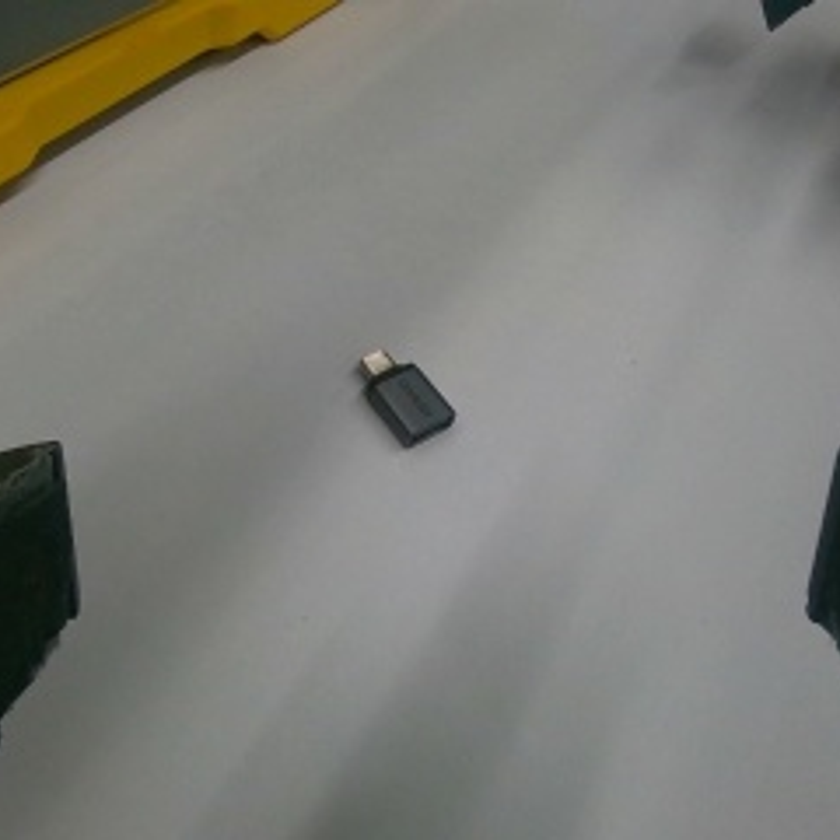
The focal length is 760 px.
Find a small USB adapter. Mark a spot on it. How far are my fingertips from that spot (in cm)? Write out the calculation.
Where the fingertips would meet: at (439, 470), depth ≈ 11.4 cm
Small USB adapter: at (407, 400), depth ≈ 18.8 cm
Ahead = object depth − fingertip depth = 18.8 − 11.4 = 7.4 cm
Right of the fingertips ≈ -0.1 cm
Down from the fingertips ≈ -1.2 cm
Straight-line distance = √(ahead² + right² + down²) = √(7.4² + (-0.1)² + (-1.2)²) = 7.5 cm
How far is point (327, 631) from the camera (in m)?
0.16
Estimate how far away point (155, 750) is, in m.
0.14
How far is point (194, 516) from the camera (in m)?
0.17
